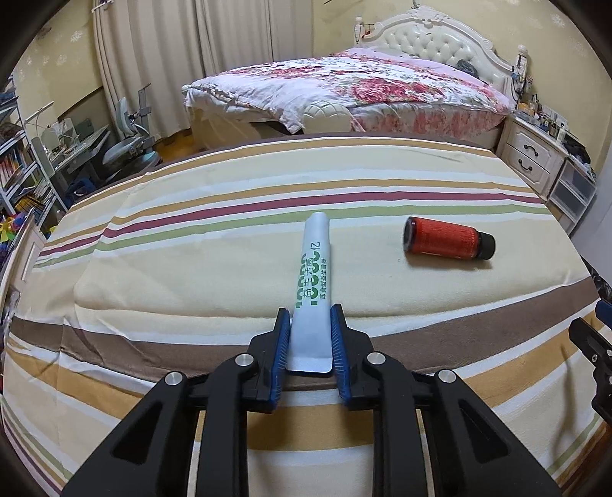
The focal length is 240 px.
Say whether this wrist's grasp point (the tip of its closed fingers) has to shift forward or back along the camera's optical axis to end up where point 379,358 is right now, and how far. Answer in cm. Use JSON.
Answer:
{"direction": "back", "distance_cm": 5.7}

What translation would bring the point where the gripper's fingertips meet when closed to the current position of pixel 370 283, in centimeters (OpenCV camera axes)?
(3.8, -1.8, 0.8)

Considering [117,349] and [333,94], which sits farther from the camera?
[333,94]

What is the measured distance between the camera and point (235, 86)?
2.026 feet

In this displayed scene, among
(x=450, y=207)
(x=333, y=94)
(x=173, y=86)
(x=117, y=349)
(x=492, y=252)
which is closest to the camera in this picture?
(x=117, y=349)

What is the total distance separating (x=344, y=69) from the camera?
0.766 meters

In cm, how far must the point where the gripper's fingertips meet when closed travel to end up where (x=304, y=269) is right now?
2.8

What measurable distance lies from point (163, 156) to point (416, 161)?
7.873ft

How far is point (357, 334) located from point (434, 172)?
21.0 centimetres

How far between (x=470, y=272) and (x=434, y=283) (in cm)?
3.4

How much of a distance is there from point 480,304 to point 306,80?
631 mm

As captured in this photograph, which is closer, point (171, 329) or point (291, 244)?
point (171, 329)

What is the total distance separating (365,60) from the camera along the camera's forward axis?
1.380 meters

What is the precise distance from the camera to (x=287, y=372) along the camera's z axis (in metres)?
0.108

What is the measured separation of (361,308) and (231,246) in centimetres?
10.0

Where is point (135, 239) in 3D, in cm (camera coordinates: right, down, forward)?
(-16.7, -1.7, 18.0)

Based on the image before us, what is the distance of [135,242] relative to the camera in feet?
0.580

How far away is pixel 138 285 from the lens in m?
0.145

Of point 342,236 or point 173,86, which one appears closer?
point 342,236

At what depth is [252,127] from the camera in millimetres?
594

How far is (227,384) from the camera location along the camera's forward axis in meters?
0.062

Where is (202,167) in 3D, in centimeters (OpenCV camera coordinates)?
(-13.0, -10.9, 25.0)

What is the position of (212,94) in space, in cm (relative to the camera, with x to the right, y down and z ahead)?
(-42.6, -71.1, 78.3)

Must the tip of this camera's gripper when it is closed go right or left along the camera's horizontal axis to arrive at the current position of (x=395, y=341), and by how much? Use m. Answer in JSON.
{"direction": "right", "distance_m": 0.047}

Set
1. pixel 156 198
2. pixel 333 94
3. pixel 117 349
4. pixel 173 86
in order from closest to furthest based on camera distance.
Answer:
pixel 117 349
pixel 156 198
pixel 333 94
pixel 173 86

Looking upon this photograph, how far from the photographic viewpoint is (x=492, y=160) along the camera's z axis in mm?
245

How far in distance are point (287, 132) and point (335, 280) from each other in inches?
16.36
